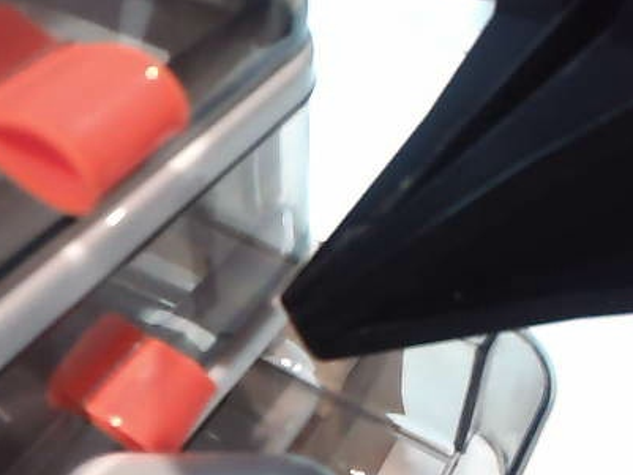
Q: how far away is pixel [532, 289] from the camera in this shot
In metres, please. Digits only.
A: 0.098
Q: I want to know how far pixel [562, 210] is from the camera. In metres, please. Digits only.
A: 0.098
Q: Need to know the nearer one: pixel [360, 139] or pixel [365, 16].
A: pixel [360, 139]
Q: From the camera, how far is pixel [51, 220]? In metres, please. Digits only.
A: 0.086
